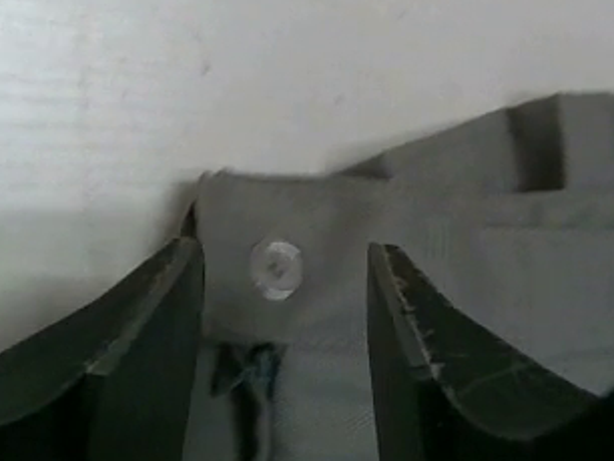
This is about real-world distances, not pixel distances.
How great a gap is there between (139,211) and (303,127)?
2.12 inches

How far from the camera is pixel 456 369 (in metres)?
0.087

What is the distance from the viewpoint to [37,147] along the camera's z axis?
7.05 inches

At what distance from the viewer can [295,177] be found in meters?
0.199

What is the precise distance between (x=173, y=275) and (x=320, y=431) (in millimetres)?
84

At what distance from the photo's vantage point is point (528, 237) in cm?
23.4

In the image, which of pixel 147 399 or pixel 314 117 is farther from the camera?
pixel 314 117

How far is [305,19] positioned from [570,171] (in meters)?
0.105

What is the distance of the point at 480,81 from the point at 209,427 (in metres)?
0.144

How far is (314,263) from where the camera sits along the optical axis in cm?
19.2

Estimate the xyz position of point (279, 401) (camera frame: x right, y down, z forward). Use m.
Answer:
(-0.006, 0.040, 0.188)

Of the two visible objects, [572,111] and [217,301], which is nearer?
[217,301]

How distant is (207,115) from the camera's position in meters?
0.203

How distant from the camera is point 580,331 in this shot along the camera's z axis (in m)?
0.246

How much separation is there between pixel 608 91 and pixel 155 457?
0.812ft

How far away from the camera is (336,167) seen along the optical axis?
0.227 meters

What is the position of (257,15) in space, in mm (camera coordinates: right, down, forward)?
(-13, -59, 210)

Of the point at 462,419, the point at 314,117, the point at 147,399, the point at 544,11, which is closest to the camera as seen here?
the point at 462,419

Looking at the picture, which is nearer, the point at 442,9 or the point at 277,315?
the point at 277,315

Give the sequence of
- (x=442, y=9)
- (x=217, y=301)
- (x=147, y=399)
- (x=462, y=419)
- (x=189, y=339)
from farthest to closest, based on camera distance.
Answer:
1. (x=442, y=9)
2. (x=217, y=301)
3. (x=189, y=339)
4. (x=147, y=399)
5. (x=462, y=419)

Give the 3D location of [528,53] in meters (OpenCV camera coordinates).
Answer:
(0.078, -0.062, 0.272)

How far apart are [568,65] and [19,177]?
20.0cm

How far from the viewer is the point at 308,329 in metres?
0.190
